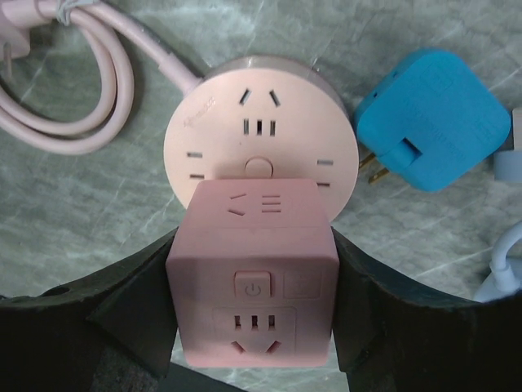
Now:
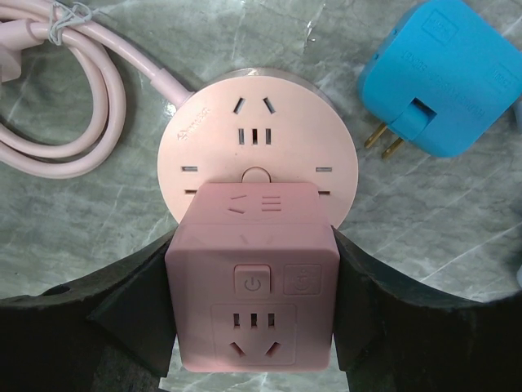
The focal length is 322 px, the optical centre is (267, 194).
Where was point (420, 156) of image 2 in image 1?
[404, 184]
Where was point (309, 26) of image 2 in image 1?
[315, 56]
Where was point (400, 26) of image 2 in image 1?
[400, 70]
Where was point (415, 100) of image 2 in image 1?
[405, 139]
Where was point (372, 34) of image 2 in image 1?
[374, 71]
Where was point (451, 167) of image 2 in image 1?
[431, 196]
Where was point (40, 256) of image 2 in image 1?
[42, 230]
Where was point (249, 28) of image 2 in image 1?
[258, 50]
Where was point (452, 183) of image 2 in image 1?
[429, 209]
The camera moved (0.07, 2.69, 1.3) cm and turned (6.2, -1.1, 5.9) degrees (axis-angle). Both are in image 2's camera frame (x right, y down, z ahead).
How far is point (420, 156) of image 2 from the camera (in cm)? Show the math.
Match in image 1: (404, 184)
Lens distortion: small
Corrected for the turn = (404, 184) rotated by (-6.2, 1.1, -5.9) degrees = (411, 204)
Shift in y = 204 - 156 = 48 px
Pixels from centre = 204 - 194 = 10 px
Depth = (focal length * move down - pixels from centre * move ahead) / shift = (322 * 2.69 - 10 * 1.3) / 48 = (866.18 - 13) / 48 = 853.18 / 48 = 17.8 cm
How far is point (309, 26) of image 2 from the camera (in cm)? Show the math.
Match in image 1: (315, 56)
Lens distortion: small
Corrected for the turn = (315, 56) rotated by (-6.2, 1.1, -5.9) degrees = (307, 91)
Shift in y = 91 - 26 = 65 px
Pixels from centre = 91 - 194 = -103 px
Depth = (focal length * move down - pixels from centre * move ahead) / shift = (322 * 2.69 - (-103) * 1.3) / 65 = (866.18 - (-133.9)) / 65 = 1000.08 / 65 = 15.4 cm
